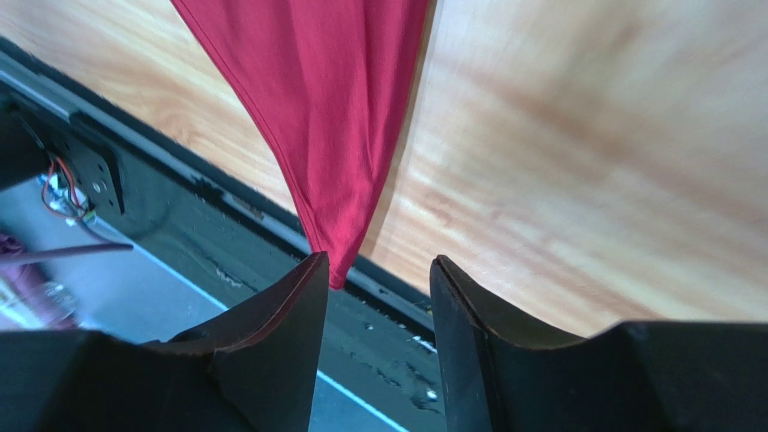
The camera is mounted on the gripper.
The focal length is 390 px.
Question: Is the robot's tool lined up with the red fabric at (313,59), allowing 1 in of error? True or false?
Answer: false

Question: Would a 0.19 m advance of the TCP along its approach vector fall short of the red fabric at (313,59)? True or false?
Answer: false

